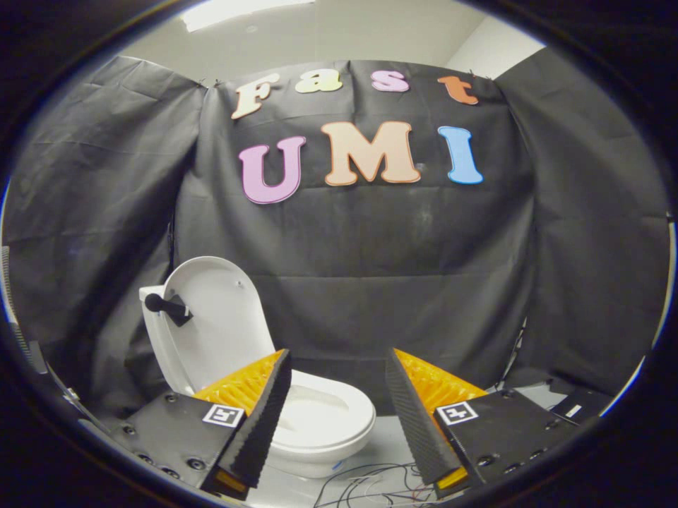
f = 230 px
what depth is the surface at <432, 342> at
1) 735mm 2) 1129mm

1)

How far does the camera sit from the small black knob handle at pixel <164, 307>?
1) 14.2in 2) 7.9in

1)

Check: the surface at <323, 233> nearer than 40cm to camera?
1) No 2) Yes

1)

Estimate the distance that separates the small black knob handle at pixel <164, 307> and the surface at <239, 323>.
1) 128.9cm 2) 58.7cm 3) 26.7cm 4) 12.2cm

3)

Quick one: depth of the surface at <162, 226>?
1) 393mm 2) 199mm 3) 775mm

3)

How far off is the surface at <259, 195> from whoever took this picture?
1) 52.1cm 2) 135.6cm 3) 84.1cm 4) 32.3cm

3)

